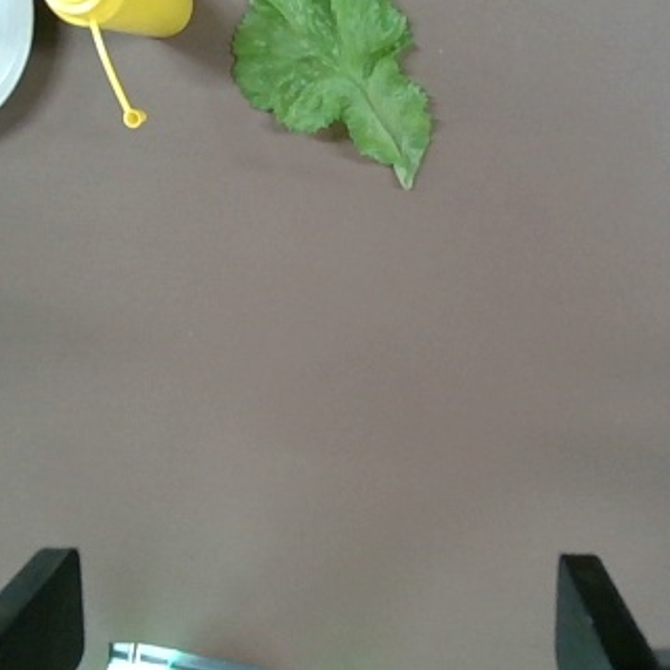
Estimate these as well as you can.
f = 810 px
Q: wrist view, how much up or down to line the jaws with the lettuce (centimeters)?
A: up: 16
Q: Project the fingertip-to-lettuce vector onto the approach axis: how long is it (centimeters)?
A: 42
